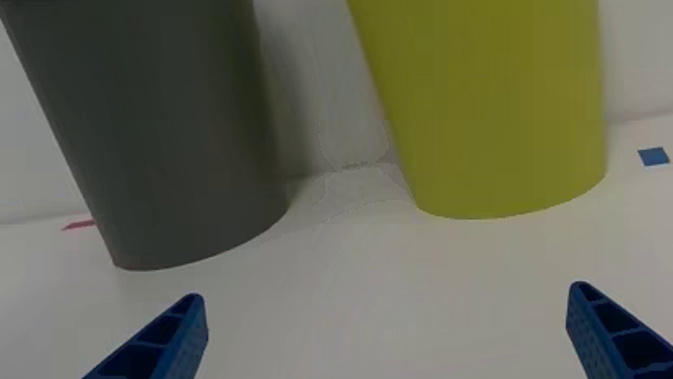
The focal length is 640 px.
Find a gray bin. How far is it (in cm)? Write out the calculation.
Location: (153, 106)
Edge pixels: (53, 135), (267, 93)
Size in pixels = √((267 − 53)² + (135 − 93)²) = 218 px
Actual size ≈ 16.9 cm
Depth = focal length × actual size / size in pixels = 640 × 16.9 / 218 = 49.6 cm
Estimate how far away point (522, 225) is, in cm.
43.9
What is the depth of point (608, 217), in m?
0.420
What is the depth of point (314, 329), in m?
0.365
